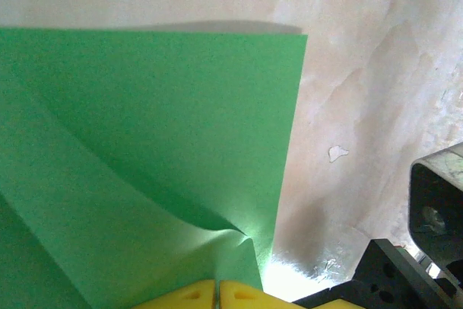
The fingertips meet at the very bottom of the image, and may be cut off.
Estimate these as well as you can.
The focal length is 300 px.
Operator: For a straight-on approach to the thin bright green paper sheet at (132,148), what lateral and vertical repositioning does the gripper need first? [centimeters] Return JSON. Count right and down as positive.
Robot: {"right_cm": -1.7, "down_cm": -5.3}
